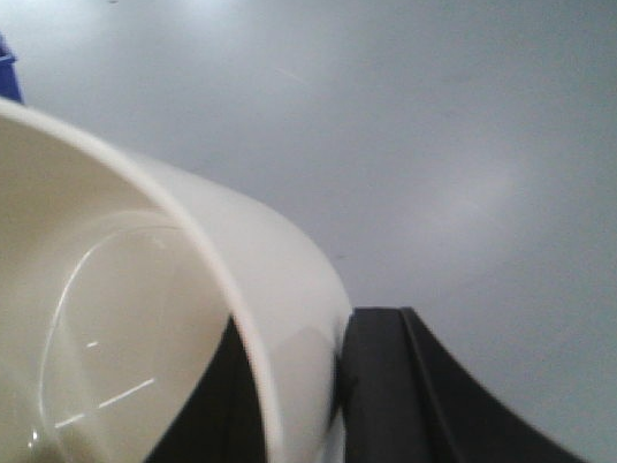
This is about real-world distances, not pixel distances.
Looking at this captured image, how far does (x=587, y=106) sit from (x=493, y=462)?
5.640 ft

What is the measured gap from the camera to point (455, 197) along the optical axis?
142.4 centimetres

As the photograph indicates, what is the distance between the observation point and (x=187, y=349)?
0.167 m

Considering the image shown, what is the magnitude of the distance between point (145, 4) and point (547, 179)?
1586mm

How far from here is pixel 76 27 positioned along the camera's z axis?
2.079 m

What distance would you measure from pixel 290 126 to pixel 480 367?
0.853m

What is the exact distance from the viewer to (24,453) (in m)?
0.160

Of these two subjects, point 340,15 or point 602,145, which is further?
point 340,15

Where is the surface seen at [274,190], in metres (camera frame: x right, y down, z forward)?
(-0.091, -0.109, 1.501)

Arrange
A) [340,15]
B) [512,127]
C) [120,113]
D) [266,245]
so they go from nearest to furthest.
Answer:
[266,245] < [512,127] < [120,113] < [340,15]

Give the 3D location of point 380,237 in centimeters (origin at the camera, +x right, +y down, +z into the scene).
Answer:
(17.3, 1.5, 137.5)

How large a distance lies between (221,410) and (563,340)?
123.4 centimetres

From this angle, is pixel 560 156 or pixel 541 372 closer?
pixel 541 372

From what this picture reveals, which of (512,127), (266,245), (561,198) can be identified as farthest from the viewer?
(512,127)

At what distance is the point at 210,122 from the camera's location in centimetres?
168.9

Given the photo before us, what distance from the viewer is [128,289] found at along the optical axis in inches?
6.57

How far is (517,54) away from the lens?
1.732m

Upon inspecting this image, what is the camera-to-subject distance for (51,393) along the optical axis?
16.6cm

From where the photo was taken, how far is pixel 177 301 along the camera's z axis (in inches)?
6.61

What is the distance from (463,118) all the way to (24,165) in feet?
5.150

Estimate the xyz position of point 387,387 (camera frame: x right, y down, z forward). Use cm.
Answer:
(1.3, 2.6, 9.6)

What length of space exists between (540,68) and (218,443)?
6.011 ft

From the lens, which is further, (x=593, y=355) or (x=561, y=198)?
(x=561, y=198)
